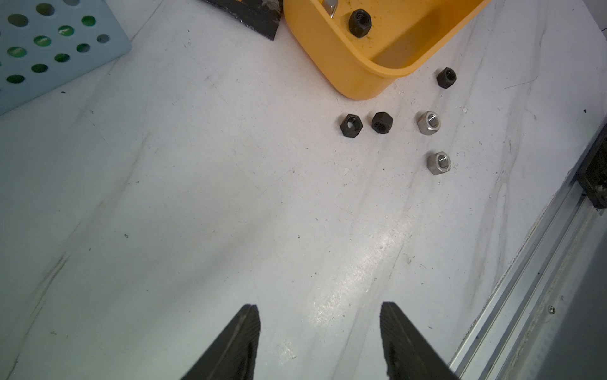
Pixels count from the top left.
What planar nudge makes the fingers point straight at the yellow box at (414, 27) (millimeters)? Positive means right and down.

+136, -141

lateral offset of the black nut at (359, 22) from the gripper fingers (millimeters)? Positive means right.

+54

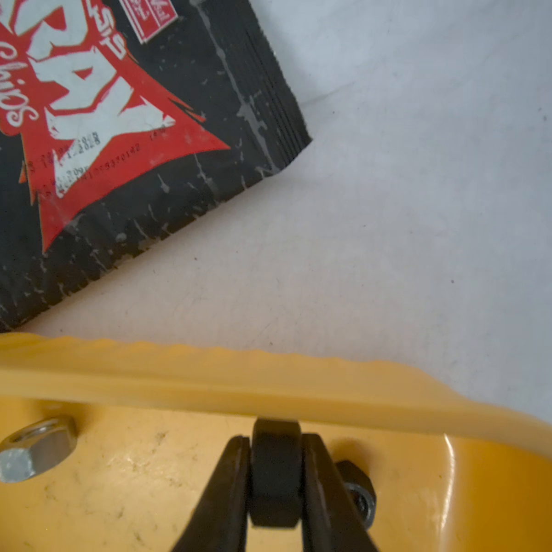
What planar nudge makes the fingers point straight at the small black nut at (358, 484) (millimeters)? Use signs: + is right and down.

+31, +31

lateral offset of the silver-grey nut at (33, 449) from the gripper fingers (millimeters)? Use signs: + is right.

-90

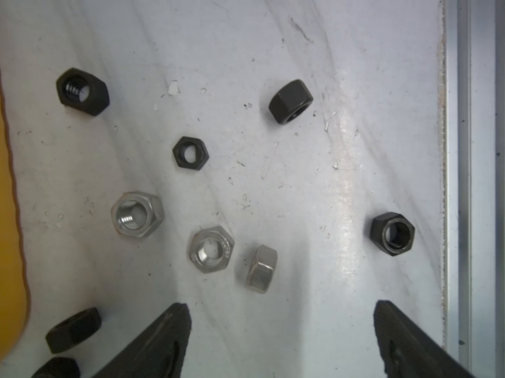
What planar nudge makes the fingers point straight at the silver nut at (137, 211) (millimeters)? Count right and down as positive.

-83, -18

lateral offset of the on-edge black nut at (76, 82) from the gripper fingers (millimeters)? Count right as positive.

-109

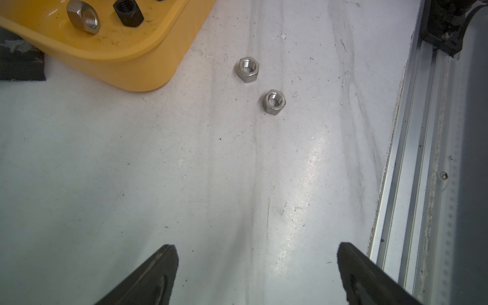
What planar nudge makes the fingers point straight at the shallow yellow-orange plastic storage box at (133, 57) (millimeters)? Positive means right and down.

-86, -90

lateral offset of the silver nut at (273, 101) from the gripper fingers (millimeters)? Positive means right.

+28

